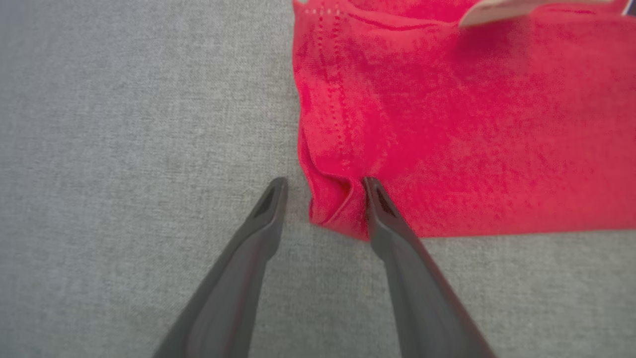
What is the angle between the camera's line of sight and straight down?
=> 9 deg
